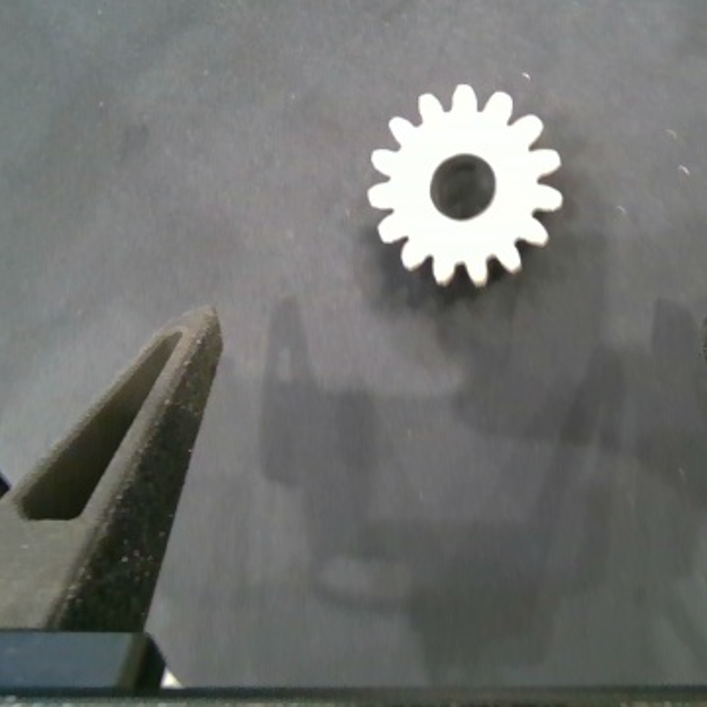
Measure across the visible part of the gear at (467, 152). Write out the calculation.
True size ≈ 3.7 cm
Edges: (461, 265), (471, 86)
Apparent size = √((471 - 461)² + (265 - 86)²) = 179 px
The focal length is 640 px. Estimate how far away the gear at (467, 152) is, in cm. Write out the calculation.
Distance from the camera = focal length · true size / apparent size = 640 · 3.7 / 179 = 13.2 cm
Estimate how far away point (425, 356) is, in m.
0.171
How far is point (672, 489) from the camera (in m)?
0.166
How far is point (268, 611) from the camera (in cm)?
19.4
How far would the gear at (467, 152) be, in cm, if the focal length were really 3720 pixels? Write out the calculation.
Distance from the camera = focal length · true size / apparent size = 3720 · 3.7 / 179 = 76.9 cm
